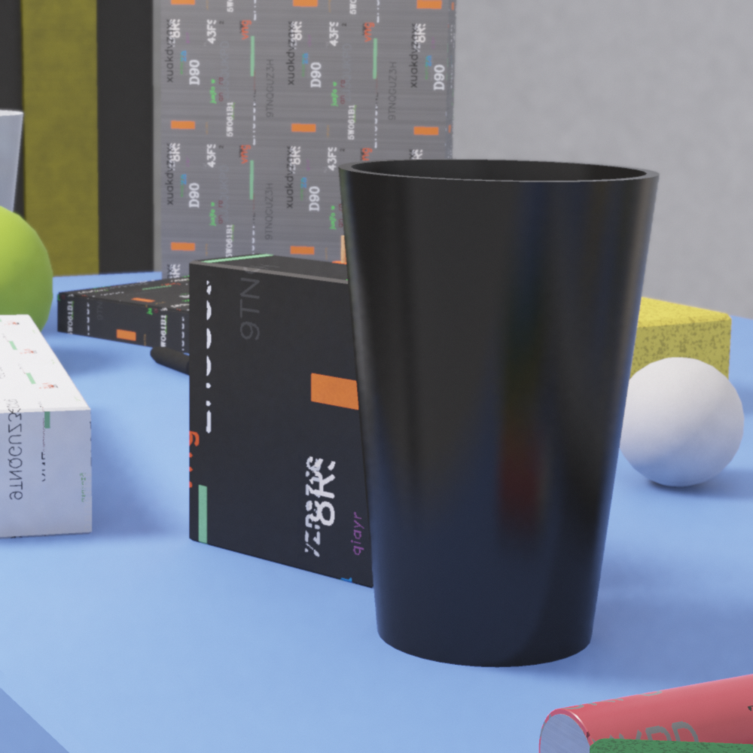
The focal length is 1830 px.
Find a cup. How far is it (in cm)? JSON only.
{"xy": [492, 392], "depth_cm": 41.2}
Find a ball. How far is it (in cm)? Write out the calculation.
Position in the image: (681, 422)
Edge pixels: (674, 485), (693, 359)
Size in pixels = sqrt((693 - 674)^2 + (485 - 359)^2) = 127 px
Real size ≈ 4.2 cm
Distance from the camera = focal length * real size / size in pixels = 1830 * 4.2 / 127 = 60.5 cm
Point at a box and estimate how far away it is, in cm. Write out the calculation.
Position in the image: (276, 415)
Edge pixels: (281, 256), (281, 564)
Size in pixels = 564 - 256 = 308 px
Real size ≈ 8.7 cm
Distance from the camera = focal length * real size / size in pixels = 1830 * 8.7 / 308 = 51.7 cm
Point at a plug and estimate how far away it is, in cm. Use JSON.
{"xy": [171, 359], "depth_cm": 80.0}
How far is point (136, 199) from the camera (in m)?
4.138
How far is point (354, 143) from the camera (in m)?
1.039
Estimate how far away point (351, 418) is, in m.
0.487
